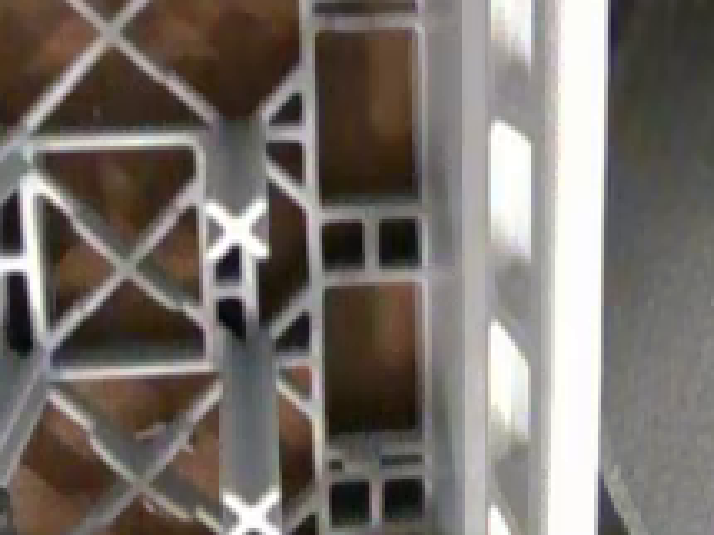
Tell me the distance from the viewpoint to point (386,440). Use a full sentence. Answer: Looking through the camera, point (386,440) is about 27.8 cm away.
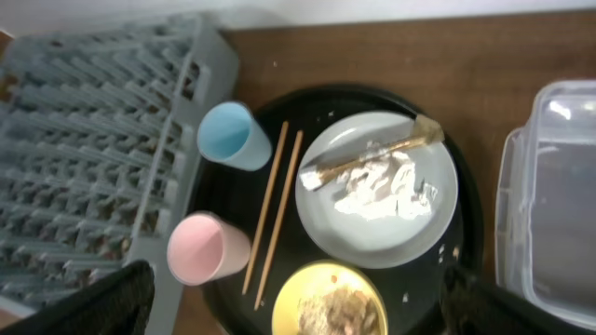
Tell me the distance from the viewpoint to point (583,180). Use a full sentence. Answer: Looking through the camera, point (583,180) is about 30.4 cm away.
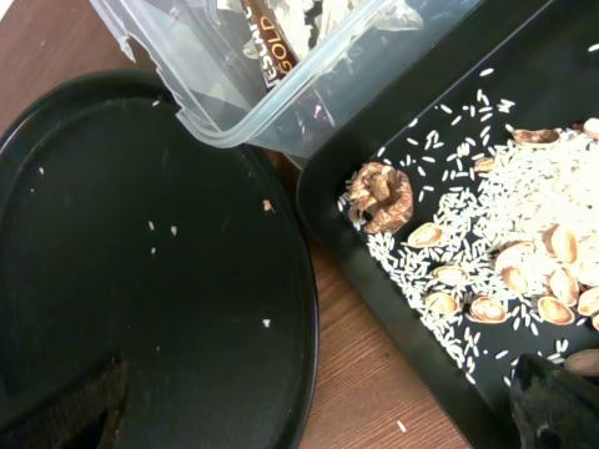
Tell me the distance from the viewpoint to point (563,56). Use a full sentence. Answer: Looking through the camera, point (563,56) is about 20.7 cm away.
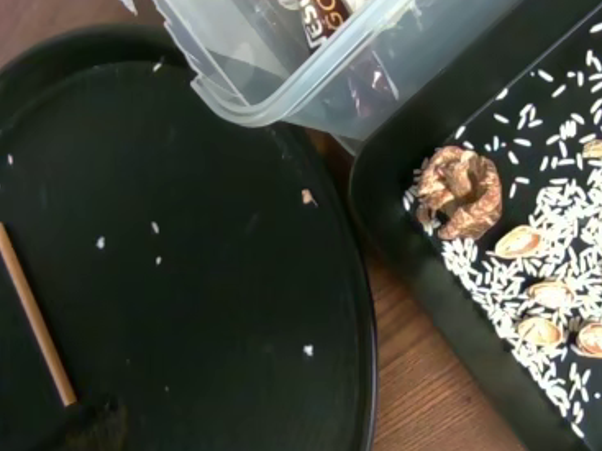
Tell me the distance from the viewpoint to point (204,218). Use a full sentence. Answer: Looking through the camera, point (204,218) is about 31.2 cm away.
